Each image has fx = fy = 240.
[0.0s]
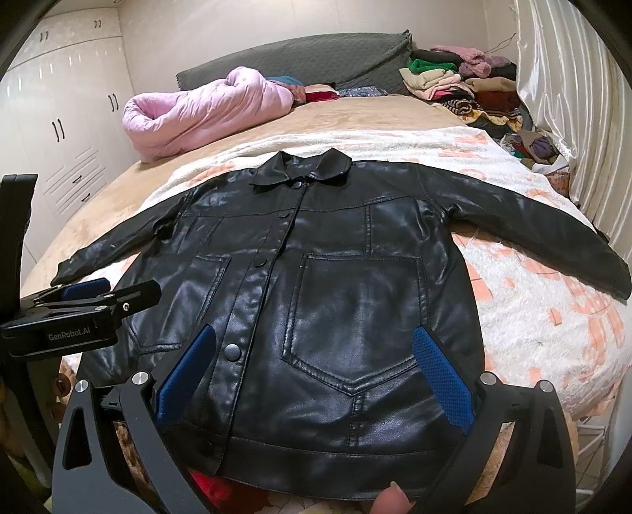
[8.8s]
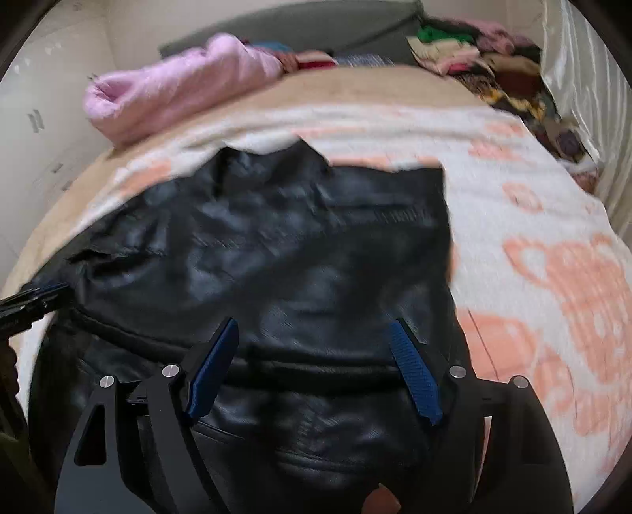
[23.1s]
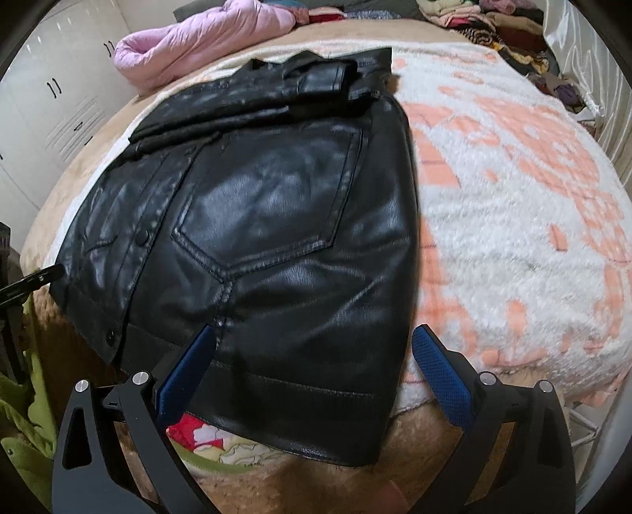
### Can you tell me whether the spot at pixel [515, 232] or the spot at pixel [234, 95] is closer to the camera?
the spot at pixel [515, 232]

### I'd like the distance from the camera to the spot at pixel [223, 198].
17.0 cm

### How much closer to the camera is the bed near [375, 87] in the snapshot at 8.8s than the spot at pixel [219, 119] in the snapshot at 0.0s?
27.1 cm

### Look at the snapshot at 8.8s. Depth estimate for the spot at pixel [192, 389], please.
6.4 cm

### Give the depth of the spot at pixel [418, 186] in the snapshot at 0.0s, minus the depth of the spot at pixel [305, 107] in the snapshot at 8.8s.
-14.7 cm

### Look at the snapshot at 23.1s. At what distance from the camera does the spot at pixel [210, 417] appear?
10.9 cm

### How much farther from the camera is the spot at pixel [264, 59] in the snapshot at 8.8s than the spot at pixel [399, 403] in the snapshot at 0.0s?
69.0 cm

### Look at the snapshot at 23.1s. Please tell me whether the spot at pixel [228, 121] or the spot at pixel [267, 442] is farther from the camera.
the spot at pixel [228, 121]

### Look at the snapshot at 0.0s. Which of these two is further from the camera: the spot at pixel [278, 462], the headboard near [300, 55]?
the headboard near [300, 55]

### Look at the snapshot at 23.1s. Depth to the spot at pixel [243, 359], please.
11.9 cm

